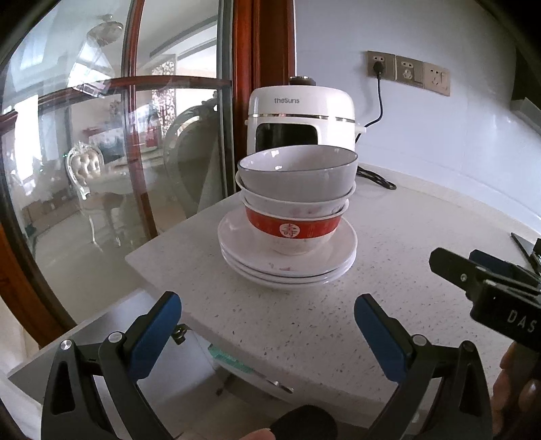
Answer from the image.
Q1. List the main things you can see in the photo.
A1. I can see stacked bowls on plates, a white kitchen appliance, wall outlets, a power cord, a glass door, a chair, a countertop and black gripper parts.

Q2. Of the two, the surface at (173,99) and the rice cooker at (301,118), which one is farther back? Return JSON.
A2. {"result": "surface at (173,99)"}

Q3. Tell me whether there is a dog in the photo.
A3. No, there is no dog in the photo.

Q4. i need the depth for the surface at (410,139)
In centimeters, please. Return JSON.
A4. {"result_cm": 46.3}

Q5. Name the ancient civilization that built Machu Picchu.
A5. The Inca

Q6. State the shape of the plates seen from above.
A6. Round

